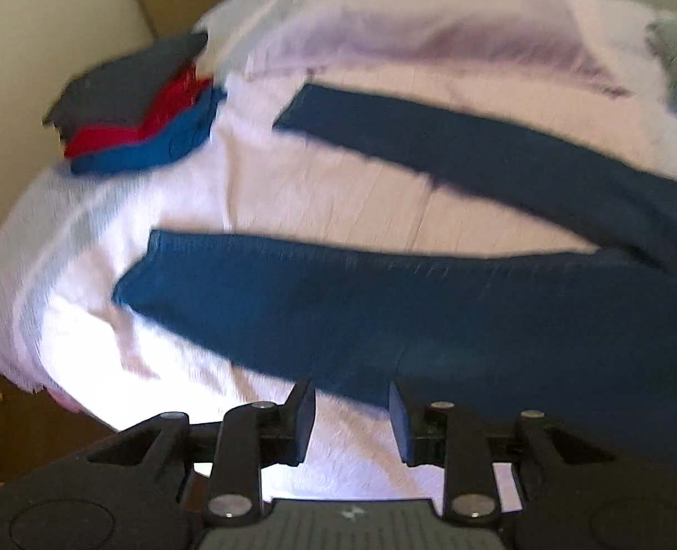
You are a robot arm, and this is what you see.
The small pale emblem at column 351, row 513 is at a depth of 6.2 cm.
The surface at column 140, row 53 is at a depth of 66.9 cm.
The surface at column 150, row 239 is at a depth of 55.0 cm.
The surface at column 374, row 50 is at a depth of 74.1 cm.
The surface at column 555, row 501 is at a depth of 5.7 cm.
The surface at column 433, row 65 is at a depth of 72.0 cm.
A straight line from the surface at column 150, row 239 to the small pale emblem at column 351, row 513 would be 56.7 cm long.
